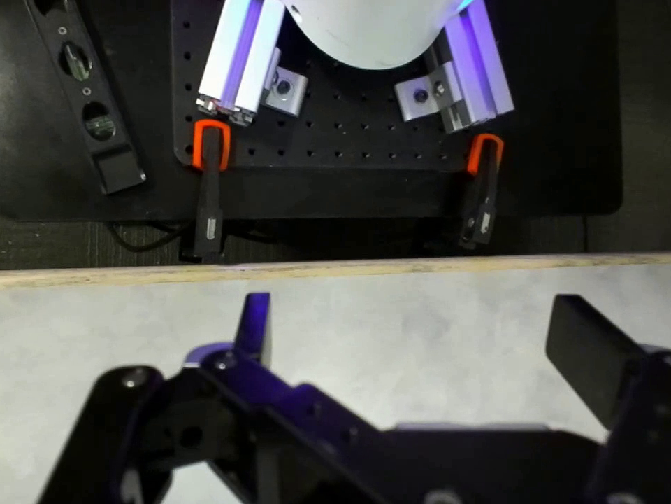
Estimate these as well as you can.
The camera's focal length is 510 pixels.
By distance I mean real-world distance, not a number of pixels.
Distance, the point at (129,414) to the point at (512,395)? 455 millimetres
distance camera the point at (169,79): 414 millimetres
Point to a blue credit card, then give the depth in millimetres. I don't see any blue credit card in this image.
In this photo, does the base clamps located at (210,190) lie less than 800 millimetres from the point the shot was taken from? yes
